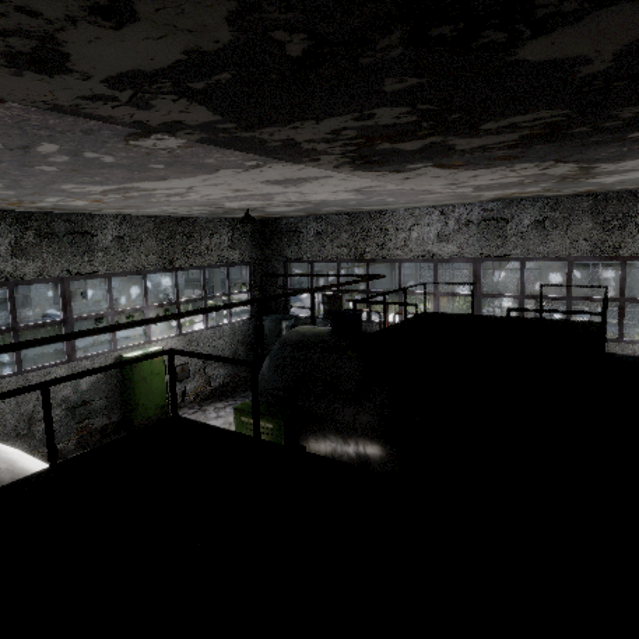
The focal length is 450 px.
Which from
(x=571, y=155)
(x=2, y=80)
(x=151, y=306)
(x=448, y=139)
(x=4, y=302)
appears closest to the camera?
(x=2, y=80)

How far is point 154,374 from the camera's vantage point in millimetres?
14645

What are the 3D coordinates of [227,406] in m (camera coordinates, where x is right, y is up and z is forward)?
(-3.37, -3.11, 16.22)

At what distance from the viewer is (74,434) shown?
13.0 meters

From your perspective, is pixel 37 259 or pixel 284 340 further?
pixel 37 259

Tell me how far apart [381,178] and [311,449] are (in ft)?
17.8

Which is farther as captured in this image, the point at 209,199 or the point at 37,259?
the point at 37,259

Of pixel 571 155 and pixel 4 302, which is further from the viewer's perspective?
pixel 4 302

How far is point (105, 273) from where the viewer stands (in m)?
13.4

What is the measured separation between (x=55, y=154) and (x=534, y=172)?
7731 millimetres

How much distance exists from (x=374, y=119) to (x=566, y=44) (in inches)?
69.5

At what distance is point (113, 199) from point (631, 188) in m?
12.9

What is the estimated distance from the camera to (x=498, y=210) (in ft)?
47.3

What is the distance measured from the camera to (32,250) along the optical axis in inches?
455

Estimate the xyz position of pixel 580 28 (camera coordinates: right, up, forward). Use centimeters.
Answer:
(145, 162, 247)

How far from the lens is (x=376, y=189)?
9.80 m

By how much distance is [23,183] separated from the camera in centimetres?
693

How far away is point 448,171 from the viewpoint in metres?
7.57

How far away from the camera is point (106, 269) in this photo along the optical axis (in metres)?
13.4

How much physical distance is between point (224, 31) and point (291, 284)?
171 feet

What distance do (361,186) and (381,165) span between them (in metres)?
2.51

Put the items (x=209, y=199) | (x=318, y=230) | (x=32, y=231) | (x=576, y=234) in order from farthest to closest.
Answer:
1. (x=318, y=230)
2. (x=576, y=234)
3. (x=32, y=231)
4. (x=209, y=199)

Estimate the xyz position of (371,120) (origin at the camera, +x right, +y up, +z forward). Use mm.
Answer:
(483, 1883, 4161)
